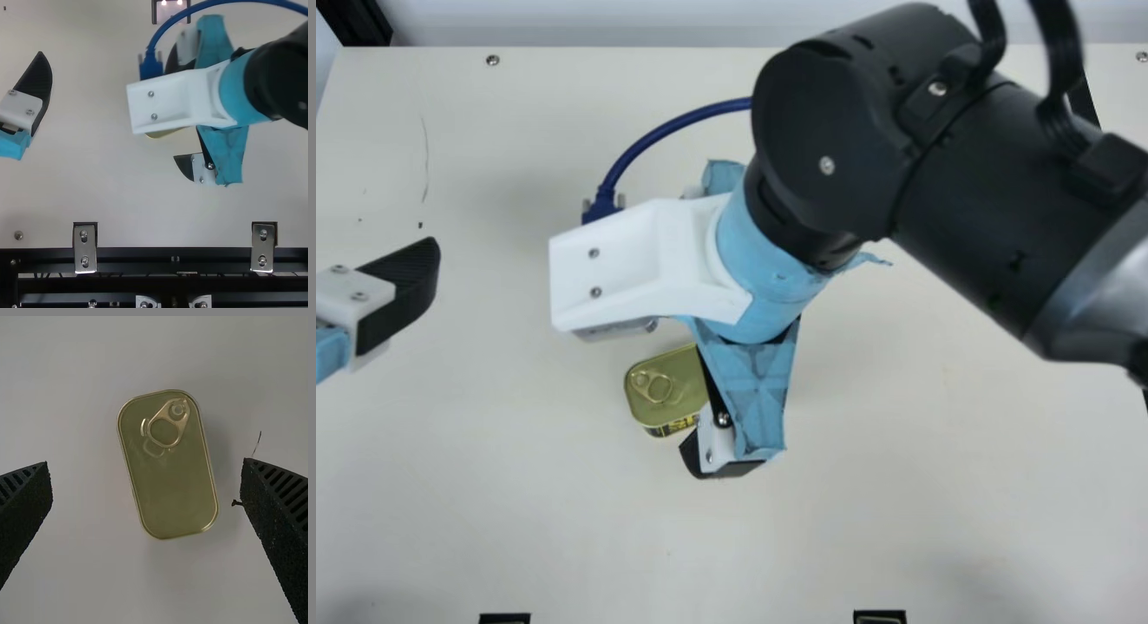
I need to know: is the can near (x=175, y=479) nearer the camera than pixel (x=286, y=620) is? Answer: Yes
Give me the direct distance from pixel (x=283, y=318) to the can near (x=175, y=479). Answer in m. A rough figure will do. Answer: 0.16
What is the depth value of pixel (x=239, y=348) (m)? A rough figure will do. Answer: 0.23
